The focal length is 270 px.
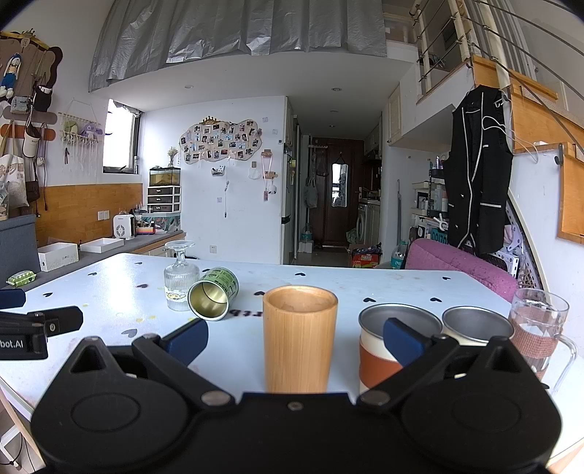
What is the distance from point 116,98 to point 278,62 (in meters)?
1.633

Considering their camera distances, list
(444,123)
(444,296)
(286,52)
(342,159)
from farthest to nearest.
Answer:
(342,159), (286,52), (444,123), (444,296)

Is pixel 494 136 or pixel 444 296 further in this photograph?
pixel 494 136

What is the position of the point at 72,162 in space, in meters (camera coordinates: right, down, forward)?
(-1.848, -0.744, 1.556)

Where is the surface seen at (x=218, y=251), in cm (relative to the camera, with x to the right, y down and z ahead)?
(-82.3, -1.4, 274.6)

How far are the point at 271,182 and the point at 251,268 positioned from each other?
1.967m

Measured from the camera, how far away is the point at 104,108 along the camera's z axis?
1811mm

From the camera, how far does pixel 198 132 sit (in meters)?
2.497

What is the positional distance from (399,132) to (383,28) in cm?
87.8

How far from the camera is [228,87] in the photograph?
2062 millimetres

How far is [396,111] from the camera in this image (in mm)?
1972

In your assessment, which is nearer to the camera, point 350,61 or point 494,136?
point 494,136

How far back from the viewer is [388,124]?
230.2 cm

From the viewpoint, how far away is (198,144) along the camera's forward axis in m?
2.526

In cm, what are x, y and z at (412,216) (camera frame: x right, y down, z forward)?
(92.4, -29.2, 203.4)

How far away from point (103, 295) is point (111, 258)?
0.353 metres

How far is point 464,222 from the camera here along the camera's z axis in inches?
36.66

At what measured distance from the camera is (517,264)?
64.9cm

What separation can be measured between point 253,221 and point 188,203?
2.419 ft

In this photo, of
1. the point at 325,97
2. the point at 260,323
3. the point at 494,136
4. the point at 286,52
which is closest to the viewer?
the point at 260,323

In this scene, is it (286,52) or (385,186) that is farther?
(385,186)

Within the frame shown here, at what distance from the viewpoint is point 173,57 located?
4.607ft

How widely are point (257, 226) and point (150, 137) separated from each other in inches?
64.24
